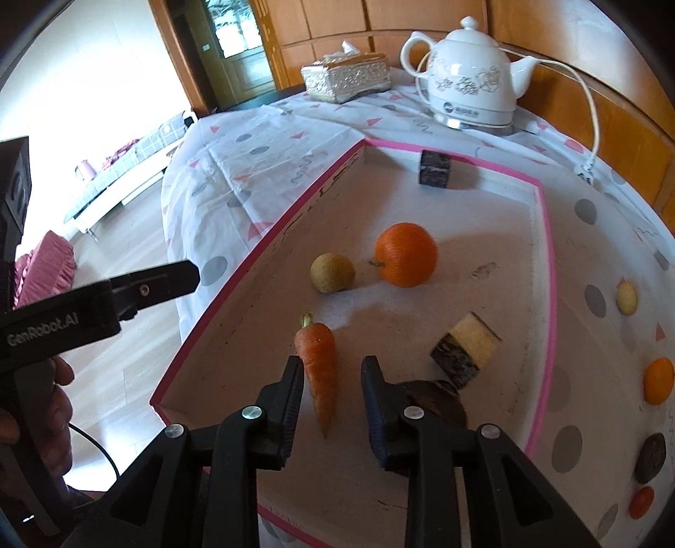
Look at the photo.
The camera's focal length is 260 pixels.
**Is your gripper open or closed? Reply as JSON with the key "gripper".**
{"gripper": "open"}

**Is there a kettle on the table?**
Yes, a white one.

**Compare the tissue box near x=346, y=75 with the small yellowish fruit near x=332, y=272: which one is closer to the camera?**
Comparing the tissue box near x=346, y=75 with the small yellowish fruit near x=332, y=272, the nearer to the camera is the small yellowish fruit.

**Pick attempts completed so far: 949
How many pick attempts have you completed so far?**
949 pick attempts

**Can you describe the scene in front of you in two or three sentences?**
I'm looking at a table with a patterned white cloth, where a white tray with a pink rim holds a carrot, an orange fruit, a small yellowish-brown round item and some dark-sided blocks. More small items lie on the cloth to the right, and a white teapot-shaped kettle and a silvery tissue box stand behind the tray. A person's hand is visible at the left, and a bright room lies beyond the table.

